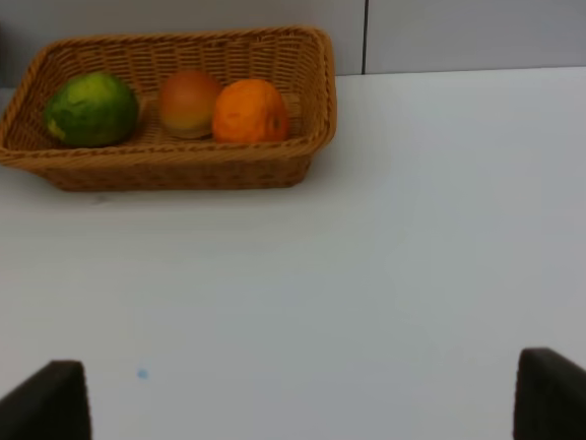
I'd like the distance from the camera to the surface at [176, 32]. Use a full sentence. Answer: The surface at [176, 32] is at a depth of 67.1 cm.
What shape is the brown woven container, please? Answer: Roughly rectangular, with rounded corners.
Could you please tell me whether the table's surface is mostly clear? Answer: Yes, mostly clear.
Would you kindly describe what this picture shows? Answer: A brown woven basket holding a green item, a reddish-tan round item and an orange item sits at the back left of a white table, with dark gripper tips at the lower corners.
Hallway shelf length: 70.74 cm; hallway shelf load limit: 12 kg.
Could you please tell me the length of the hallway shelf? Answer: The hallway shelf is 70.74 cm long.
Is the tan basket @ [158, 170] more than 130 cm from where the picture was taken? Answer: Nope.
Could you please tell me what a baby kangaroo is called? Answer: A joey.
